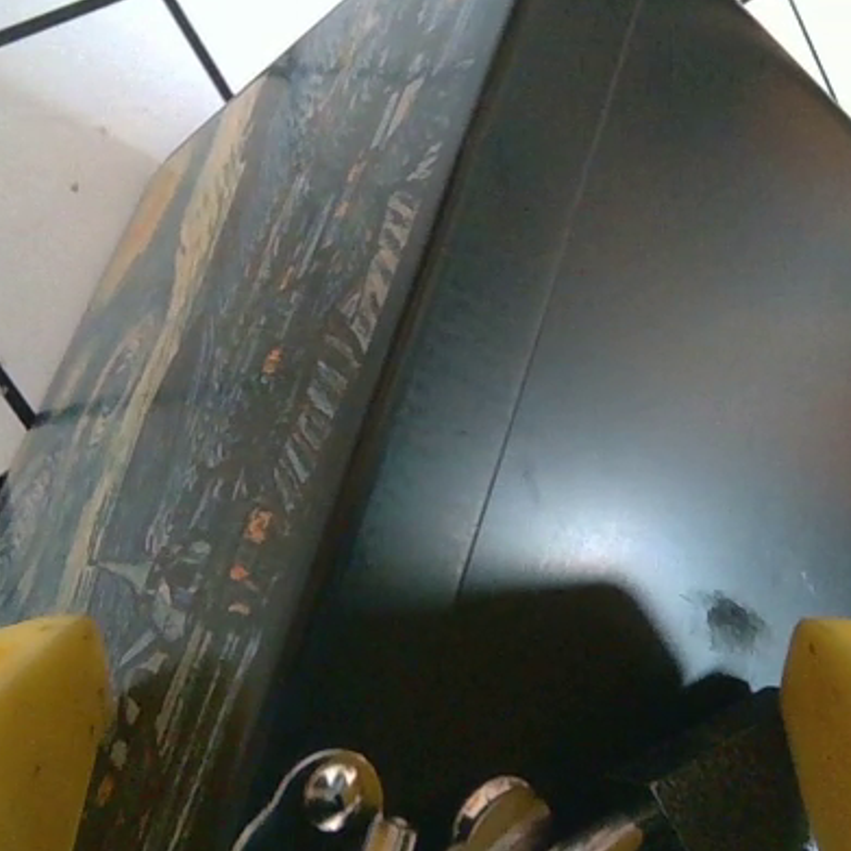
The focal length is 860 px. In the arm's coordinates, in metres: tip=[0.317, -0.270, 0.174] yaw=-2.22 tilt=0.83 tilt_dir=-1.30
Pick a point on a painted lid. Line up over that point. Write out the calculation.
Painted lid: at (240, 390)
Spot straight below the gripper: (444, 664)
Error right in the picture ≈ -0.016 m
Error up in the picture ≈ 0.032 m
Picture right, in the arm's axes = (cos(yaw), sin(yaw)) = (cos(-2.22), sin(-2.22)) = (-0.605, -0.797)
Picture up, in the arm's axes = (-sin(yaw), cos(yaw)) = (0.797, -0.605)
Move = error right × picture right + error up × picture up = -0.016 × (-0.605, -0.797) + 0.032 × (0.797, -0.605) = (0.035, -0.007) m
Target = tip + move = (0.317, -0.270) + (0.035, -0.007) = (0.352, -0.277) m
Length of the move = √(0.035² + (-0.007)²) = 0.036 m
Lined up already (within 0.02 m)? 0.036 ≥ 0.02, so no
